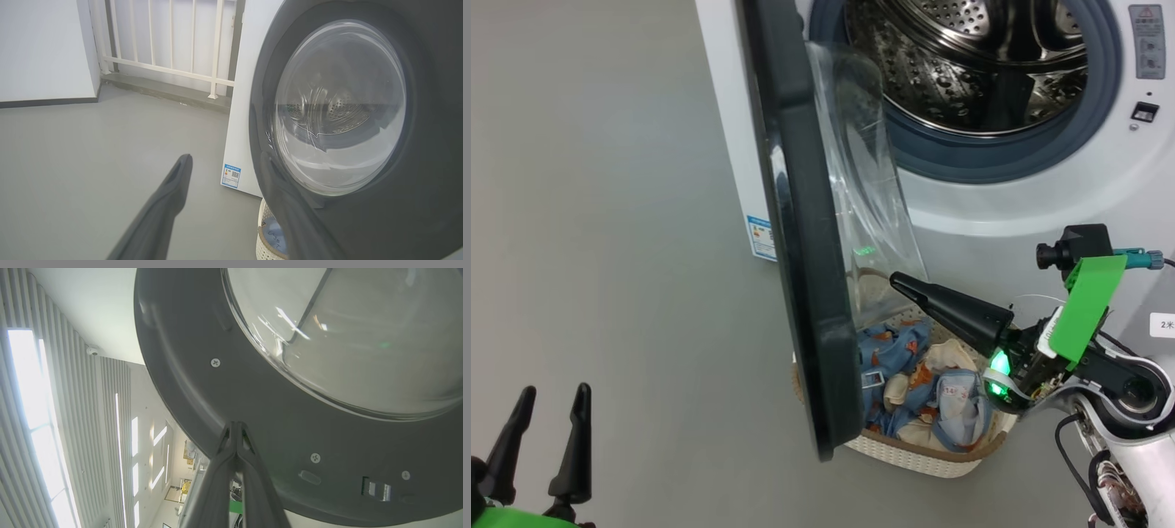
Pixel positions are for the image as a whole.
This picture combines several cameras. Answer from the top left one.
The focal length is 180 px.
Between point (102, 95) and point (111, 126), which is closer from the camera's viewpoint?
point (111, 126)

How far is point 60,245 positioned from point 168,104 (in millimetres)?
1013

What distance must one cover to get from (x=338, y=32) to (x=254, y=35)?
192 millimetres

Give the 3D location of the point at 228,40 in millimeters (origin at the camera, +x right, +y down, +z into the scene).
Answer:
(-10, -574, 1176)

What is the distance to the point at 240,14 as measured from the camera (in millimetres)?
1043

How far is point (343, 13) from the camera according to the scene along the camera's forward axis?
36.1cm

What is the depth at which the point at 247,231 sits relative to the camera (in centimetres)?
54.8

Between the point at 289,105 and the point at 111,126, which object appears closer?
the point at 289,105

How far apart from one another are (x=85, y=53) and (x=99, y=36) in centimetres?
32.0

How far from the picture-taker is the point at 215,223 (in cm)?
55.5

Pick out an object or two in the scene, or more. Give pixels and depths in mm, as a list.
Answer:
- white railing (171, 43): 1287 mm
- blue label sticker (232, 176): 654 mm

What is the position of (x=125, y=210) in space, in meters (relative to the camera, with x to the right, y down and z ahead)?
(-0.328, 0.265, 0.548)

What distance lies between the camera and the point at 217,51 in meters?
1.204

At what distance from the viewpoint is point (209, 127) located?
3.590 ft

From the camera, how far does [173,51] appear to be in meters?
1.324

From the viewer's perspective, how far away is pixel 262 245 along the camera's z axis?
0.416 metres

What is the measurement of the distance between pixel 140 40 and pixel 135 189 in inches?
47.81

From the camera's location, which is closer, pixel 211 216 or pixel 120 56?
pixel 211 216
